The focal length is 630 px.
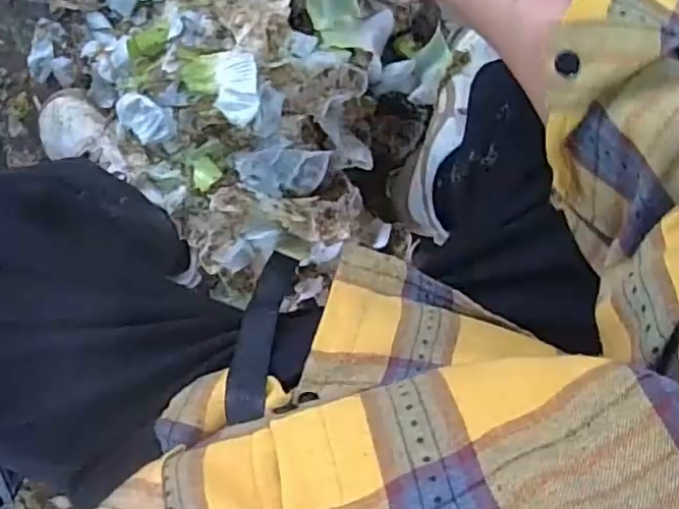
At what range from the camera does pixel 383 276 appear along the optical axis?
0.42 metres

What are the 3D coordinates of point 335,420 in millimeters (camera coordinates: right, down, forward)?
(0, 74, 274)

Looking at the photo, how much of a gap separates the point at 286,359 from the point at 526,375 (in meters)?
0.17

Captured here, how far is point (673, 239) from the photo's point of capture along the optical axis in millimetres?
240

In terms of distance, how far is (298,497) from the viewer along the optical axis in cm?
24.3

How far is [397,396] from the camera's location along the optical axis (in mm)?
272

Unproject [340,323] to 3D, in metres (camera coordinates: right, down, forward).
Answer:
(0.001, 0.041, 0.374)

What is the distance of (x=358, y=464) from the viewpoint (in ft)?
0.83

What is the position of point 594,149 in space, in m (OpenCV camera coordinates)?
(0.126, -0.048, 0.282)

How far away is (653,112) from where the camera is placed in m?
0.25

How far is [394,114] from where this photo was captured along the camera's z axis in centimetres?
66.5

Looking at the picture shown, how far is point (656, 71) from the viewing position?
255mm

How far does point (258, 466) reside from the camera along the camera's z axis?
0.876 feet
